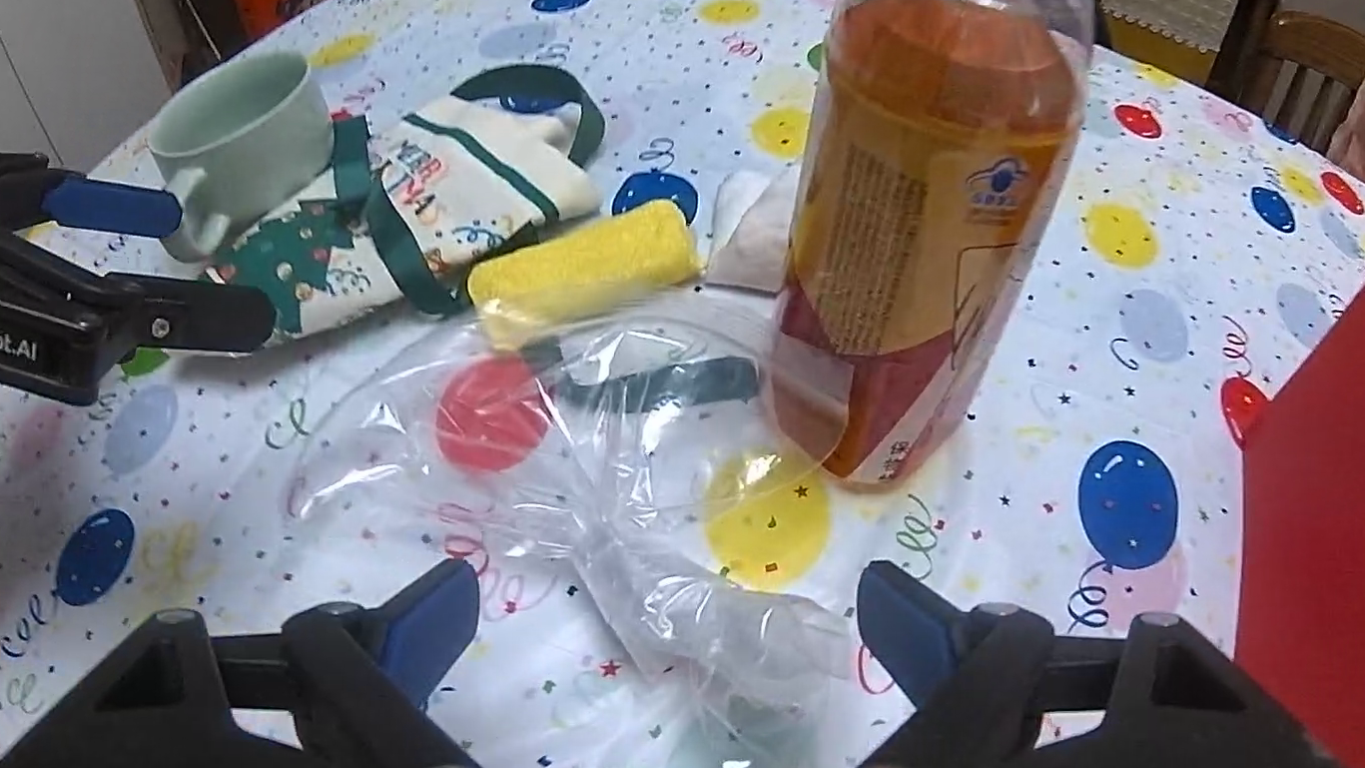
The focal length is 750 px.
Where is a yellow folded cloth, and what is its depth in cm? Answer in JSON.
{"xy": [584, 263], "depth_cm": 27.1}
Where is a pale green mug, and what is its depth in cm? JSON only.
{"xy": [245, 138], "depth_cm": 25.0}
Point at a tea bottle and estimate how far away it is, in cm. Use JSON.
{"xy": [939, 198], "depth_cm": 14.6}
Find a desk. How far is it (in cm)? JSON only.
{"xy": [1138, 338], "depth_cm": 27.4}
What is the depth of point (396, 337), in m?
0.276
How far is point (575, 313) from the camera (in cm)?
26.9
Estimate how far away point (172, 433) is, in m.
0.251
